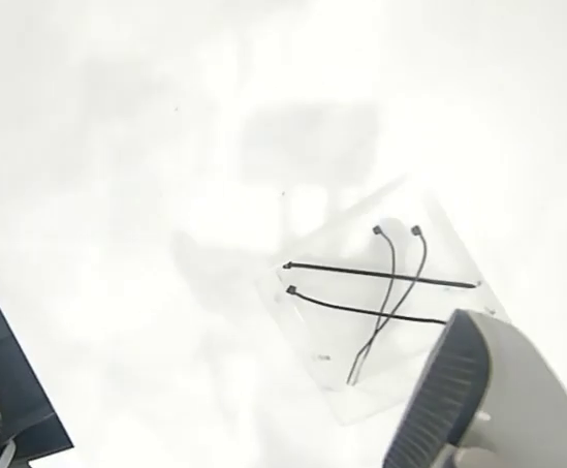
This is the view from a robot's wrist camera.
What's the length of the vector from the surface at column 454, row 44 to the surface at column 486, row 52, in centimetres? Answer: About 1.4 centimetres apart.
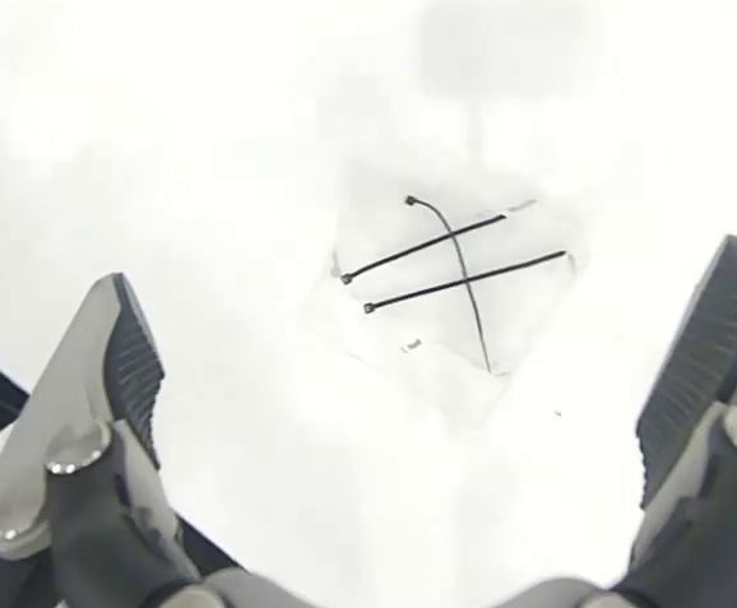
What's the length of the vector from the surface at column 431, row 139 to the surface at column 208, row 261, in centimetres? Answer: About 14.1 centimetres apart.
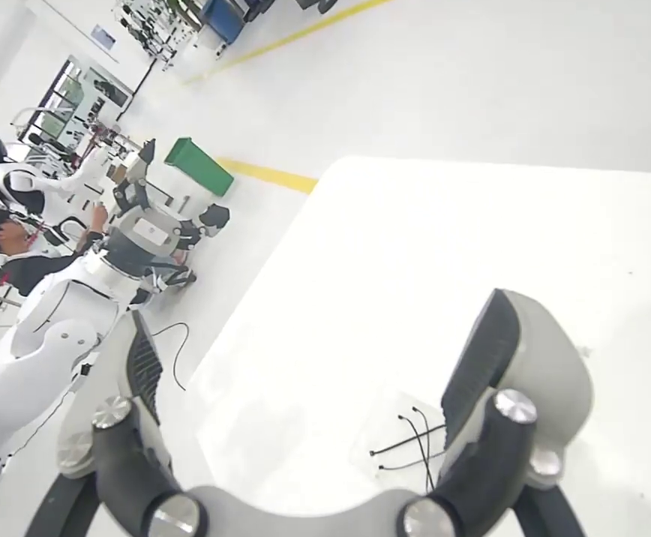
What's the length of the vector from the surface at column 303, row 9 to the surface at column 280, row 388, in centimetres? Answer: About 408.0 centimetres apart.
